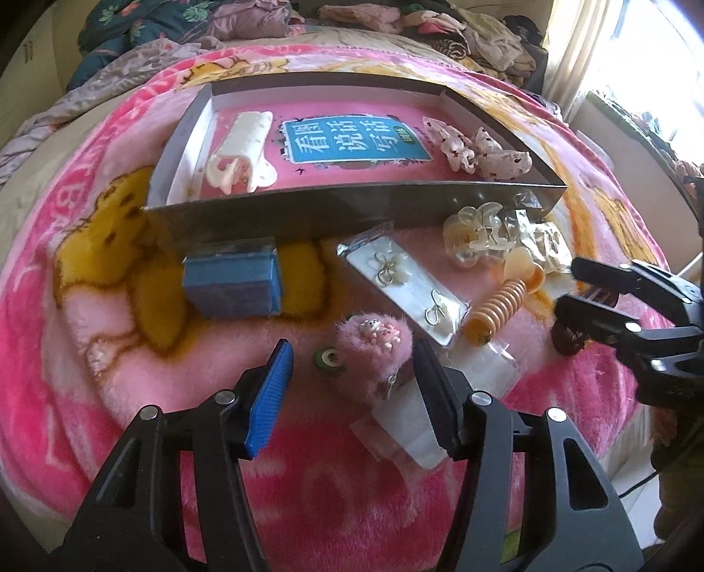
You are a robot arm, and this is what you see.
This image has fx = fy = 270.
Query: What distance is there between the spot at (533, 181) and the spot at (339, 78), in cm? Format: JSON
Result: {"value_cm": 23.9}
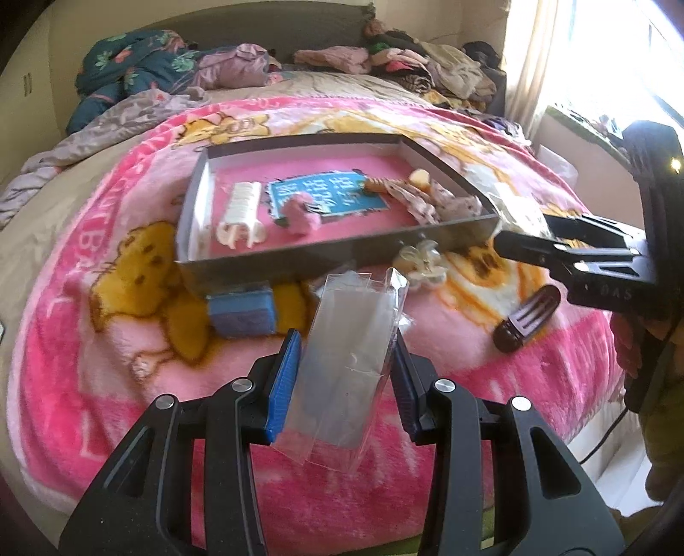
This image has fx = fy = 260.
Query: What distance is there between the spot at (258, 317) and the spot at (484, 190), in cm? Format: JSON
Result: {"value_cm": 36.7}
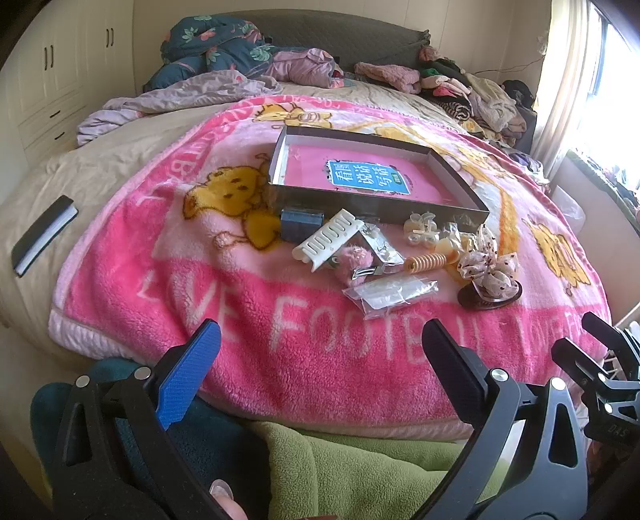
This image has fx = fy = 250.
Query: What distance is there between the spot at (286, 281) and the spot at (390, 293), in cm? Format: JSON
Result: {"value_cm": 9.7}
